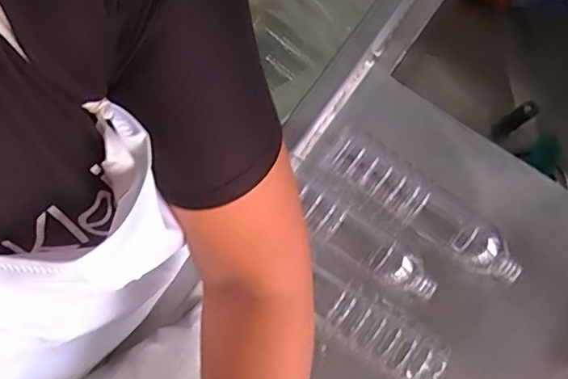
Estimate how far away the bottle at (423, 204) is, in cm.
52.9
